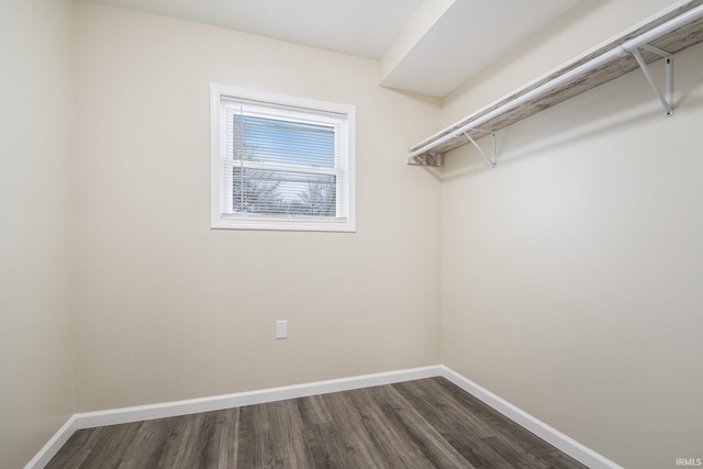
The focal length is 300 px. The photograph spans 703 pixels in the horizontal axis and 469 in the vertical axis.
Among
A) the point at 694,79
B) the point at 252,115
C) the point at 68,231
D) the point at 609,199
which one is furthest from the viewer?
the point at 252,115

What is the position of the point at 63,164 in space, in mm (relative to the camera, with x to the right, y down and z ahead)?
(-1586, -387, 1660)

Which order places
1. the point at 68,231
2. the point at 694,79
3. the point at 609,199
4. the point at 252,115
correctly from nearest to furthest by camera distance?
the point at 694,79 → the point at 609,199 → the point at 68,231 → the point at 252,115

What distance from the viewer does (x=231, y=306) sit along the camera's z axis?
2012 millimetres

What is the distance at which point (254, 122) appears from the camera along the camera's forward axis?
2.15 meters

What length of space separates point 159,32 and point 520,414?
3.22 meters

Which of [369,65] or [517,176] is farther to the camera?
[369,65]

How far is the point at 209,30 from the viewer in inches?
78.7

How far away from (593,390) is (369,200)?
1691mm

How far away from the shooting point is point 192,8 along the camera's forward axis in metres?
1.85

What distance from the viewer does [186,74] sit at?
1.95 meters

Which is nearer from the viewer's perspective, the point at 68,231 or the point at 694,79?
the point at 694,79

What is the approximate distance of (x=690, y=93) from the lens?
3.75 feet

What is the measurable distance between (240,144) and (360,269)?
1.25m

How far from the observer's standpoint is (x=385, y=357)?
235 centimetres

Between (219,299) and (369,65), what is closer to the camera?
(219,299)

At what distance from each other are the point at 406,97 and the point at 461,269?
1452 mm

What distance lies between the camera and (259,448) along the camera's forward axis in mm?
1588

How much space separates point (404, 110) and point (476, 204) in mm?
961

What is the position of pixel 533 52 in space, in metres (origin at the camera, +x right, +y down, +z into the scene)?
(1.06, -1.06, 1.76)

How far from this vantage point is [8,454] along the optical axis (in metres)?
1.25

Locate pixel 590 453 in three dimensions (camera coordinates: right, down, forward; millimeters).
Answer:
(1138, 1041, 1438)

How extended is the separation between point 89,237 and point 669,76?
115 inches
